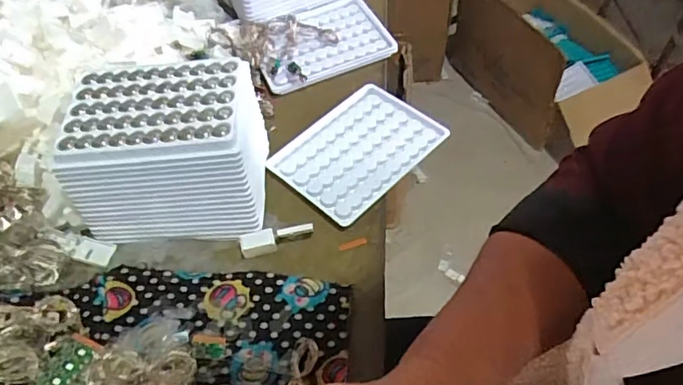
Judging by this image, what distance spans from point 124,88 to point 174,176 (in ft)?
0.260

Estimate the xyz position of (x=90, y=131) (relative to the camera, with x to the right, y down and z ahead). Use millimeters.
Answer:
(-170, -42, 360)

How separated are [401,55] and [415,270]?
457 millimetres

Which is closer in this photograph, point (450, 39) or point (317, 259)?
point (317, 259)

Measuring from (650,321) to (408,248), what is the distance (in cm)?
98.0

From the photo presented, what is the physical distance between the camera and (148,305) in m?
0.370

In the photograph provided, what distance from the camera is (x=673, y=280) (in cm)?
21.0

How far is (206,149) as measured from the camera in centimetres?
35.0

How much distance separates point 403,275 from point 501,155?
15.67 inches

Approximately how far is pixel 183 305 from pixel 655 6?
1526 millimetres

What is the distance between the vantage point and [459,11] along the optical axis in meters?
1.353

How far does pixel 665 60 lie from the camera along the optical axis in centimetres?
123.7

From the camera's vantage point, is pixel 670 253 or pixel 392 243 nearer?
pixel 670 253

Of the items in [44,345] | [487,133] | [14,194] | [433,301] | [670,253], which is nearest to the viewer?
[670,253]

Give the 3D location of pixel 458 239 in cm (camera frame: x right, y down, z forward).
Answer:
(26.6, 10.6, 121.1)

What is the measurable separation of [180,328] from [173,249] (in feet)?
0.226

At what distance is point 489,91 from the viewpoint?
1435mm

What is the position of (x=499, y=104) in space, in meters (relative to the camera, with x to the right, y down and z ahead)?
(0.424, -0.237, 1.430)

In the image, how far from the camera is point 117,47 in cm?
44.6

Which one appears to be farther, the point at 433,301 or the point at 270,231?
the point at 433,301

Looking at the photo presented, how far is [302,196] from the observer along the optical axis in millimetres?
423

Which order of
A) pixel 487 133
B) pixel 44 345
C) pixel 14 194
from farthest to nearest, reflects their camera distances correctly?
1. pixel 487 133
2. pixel 14 194
3. pixel 44 345

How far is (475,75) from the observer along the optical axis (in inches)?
56.42
